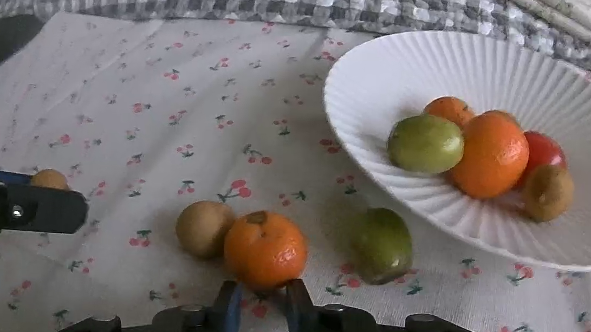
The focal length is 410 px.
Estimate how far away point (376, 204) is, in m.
0.208
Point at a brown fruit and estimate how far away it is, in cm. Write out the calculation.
Position in the image: (204, 228)
Opposite edges: (192, 255), (213, 201)
Span in the image = sqrt((213 - 192)**2 + (255 - 201)**2) = 58 px
Physical span ~ 2.7 cm
Distance from the camera = focal length * physical span / span in the image = 410 * 2.7 / 58 = 19.1 cm
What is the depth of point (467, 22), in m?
0.312
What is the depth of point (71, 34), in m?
0.438
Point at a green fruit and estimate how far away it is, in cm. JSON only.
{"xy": [381, 246], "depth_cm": 16.6}
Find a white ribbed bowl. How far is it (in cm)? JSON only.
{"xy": [590, 219], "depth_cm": 16.0}
